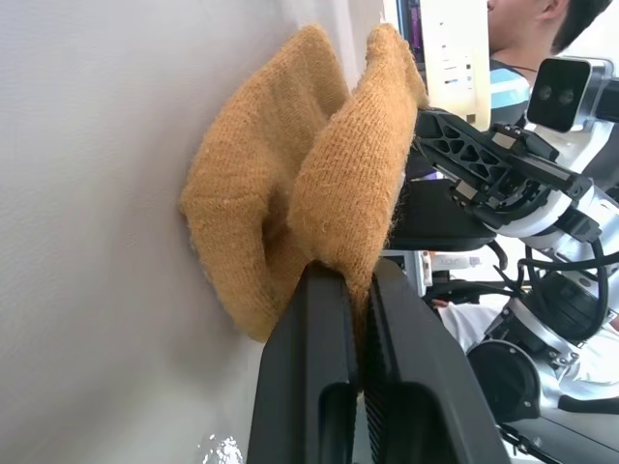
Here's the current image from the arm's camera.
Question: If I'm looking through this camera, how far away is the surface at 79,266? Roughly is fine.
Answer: 7cm

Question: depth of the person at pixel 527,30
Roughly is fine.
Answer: 82cm

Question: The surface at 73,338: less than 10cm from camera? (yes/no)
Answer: yes

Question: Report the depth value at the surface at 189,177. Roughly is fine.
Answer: 9cm

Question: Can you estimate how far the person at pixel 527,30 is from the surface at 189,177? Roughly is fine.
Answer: 99cm

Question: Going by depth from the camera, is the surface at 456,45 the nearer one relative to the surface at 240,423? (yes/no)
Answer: no

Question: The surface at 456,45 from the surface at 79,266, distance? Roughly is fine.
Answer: 34cm

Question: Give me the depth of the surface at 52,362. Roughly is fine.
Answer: 6cm

